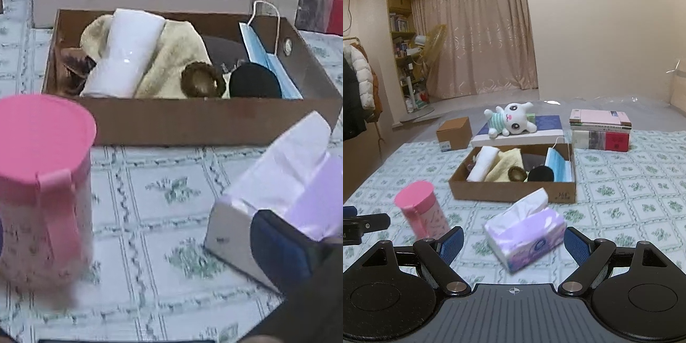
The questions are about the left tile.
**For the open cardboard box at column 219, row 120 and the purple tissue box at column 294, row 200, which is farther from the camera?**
open cardboard box

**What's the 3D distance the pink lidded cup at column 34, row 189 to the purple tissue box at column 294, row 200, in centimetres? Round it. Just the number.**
20

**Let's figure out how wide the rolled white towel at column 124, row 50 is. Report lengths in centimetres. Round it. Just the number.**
5

